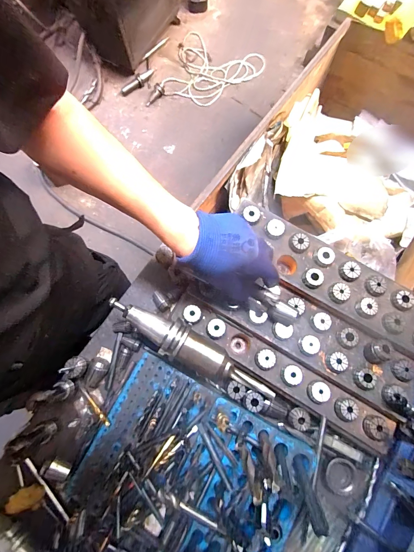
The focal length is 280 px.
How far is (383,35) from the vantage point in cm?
84.2

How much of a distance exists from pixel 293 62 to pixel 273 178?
3.866 feet

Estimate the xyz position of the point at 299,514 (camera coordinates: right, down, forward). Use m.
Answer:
(0.127, 0.325, 0.384)

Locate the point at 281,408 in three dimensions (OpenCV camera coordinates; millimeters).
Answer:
(116, 208, 441)

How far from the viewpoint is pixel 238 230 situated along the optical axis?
356 mm

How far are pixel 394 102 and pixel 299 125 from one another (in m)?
0.369

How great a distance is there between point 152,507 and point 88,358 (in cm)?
23.3

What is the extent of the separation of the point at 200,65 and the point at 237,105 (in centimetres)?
31.9

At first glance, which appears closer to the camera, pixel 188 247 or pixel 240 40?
pixel 188 247

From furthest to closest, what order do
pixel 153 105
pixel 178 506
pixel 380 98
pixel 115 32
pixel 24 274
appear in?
pixel 153 105, pixel 115 32, pixel 380 98, pixel 178 506, pixel 24 274

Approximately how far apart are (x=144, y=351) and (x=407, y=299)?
0.426 meters

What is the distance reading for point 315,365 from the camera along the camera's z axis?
423 mm

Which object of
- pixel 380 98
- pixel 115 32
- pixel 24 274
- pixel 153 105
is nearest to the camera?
pixel 24 274

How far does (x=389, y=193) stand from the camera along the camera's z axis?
0.851 metres

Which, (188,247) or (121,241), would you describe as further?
(121,241)

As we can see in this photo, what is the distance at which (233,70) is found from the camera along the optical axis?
156.2 centimetres

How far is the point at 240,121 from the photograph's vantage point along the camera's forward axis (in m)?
1.463

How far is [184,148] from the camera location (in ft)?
4.948

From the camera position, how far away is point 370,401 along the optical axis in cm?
41.3

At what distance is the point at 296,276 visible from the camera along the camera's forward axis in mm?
443

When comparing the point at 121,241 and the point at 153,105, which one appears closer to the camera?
the point at 121,241

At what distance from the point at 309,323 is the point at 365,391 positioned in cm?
12.1

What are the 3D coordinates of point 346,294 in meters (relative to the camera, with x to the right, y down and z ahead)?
(0.211, 0.027, 0.426)
